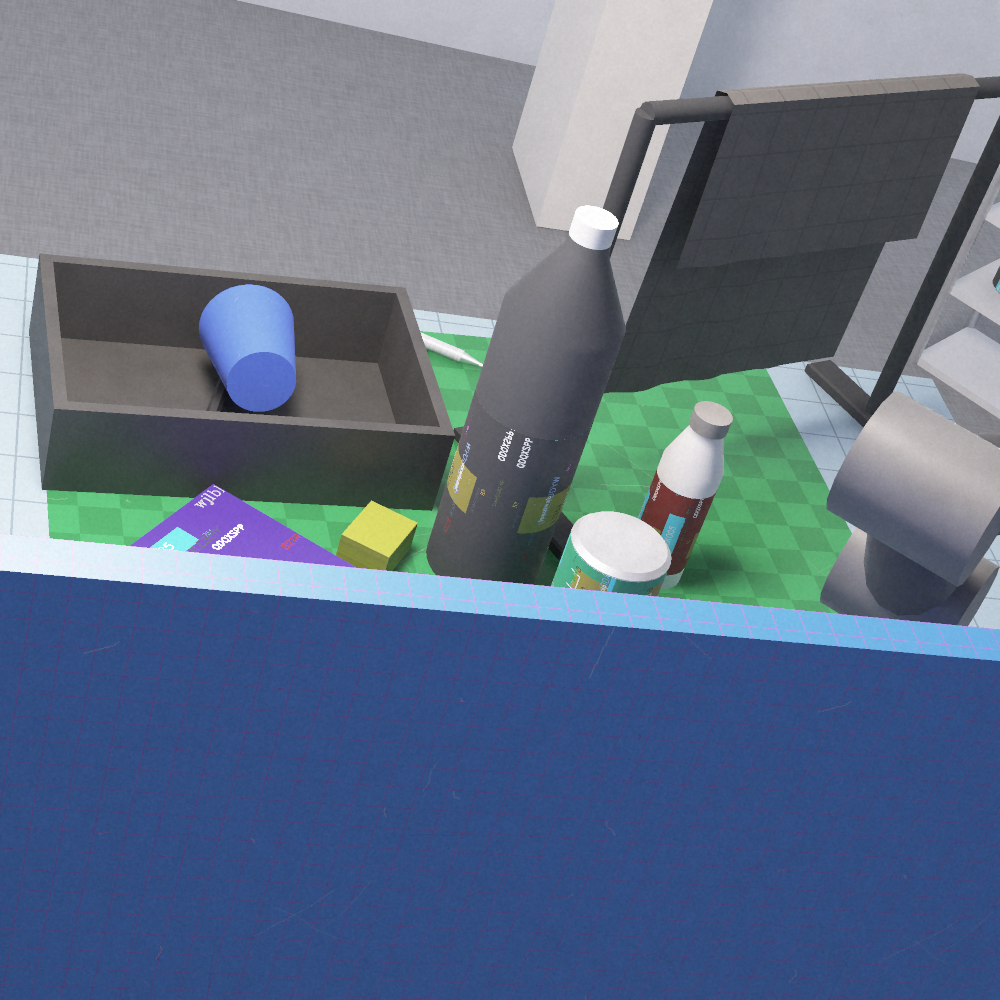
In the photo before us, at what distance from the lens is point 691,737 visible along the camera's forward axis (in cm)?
81.1

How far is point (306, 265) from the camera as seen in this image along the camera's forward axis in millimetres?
3097

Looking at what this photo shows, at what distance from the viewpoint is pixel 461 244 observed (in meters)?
3.272

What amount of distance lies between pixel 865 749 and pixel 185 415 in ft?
2.371

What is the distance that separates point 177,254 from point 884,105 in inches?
67.91

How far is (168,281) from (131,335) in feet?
0.195

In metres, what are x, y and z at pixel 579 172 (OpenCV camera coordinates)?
(0.135, -0.556, 3.323)

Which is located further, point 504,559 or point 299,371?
point 299,371

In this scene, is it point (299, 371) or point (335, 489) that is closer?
point (335, 489)

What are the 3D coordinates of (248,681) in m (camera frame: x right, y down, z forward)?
(-0.097, 0.070, 0.752)

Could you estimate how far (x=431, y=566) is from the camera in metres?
1.476

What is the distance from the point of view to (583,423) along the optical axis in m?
1.381

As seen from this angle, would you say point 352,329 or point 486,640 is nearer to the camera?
point 486,640

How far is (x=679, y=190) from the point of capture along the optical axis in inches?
57.68

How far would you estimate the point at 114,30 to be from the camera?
354.6 cm

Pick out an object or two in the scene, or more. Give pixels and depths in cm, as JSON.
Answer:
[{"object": "block", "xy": [377, 538], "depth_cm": 144.5}, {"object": "cup", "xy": [251, 345], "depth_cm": 149.5}]

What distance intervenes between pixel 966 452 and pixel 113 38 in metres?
2.729

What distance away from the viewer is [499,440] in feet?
4.531
